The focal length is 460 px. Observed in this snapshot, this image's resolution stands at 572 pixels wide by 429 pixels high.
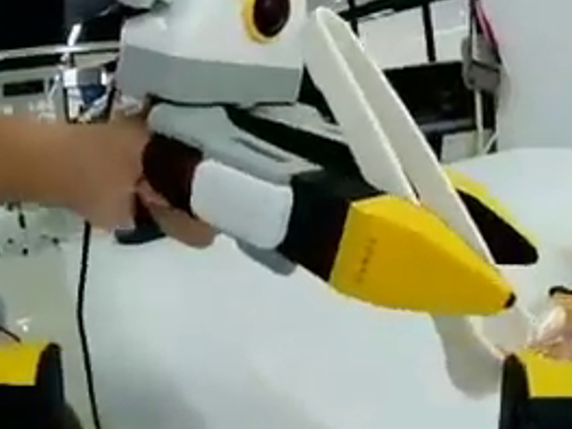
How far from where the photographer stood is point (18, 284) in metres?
2.466

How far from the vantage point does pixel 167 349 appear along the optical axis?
1.030ft

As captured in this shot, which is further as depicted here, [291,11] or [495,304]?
[291,11]

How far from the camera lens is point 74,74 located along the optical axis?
4.857 m

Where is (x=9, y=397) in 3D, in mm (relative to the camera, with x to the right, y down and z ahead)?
(-58, 42, 80)

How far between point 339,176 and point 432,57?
387.9cm

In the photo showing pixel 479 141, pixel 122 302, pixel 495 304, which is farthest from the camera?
pixel 479 141

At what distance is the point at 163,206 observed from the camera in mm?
208

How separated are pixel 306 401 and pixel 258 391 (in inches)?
1.22

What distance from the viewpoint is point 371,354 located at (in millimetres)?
289

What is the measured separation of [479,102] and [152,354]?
2688mm

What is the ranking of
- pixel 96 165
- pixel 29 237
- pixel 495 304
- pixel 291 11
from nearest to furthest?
1. pixel 495 304
2. pixel 291 11
3. pixel 96 165
4. pixel 29 237

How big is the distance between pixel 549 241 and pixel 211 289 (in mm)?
355

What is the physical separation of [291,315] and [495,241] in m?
0.234

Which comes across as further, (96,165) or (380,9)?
(380,9)

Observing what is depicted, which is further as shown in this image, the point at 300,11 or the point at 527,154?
the point at 527,154

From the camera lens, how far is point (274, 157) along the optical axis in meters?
0.145

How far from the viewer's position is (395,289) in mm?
117

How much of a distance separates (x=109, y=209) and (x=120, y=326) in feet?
0.563

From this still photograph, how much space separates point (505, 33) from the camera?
236.0 centimetres

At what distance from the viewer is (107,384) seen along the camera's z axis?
0.267 meters

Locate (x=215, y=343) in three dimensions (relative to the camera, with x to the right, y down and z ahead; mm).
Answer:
(-50, 95, 322)

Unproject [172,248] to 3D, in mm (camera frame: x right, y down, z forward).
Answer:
(-144, 45, 570)
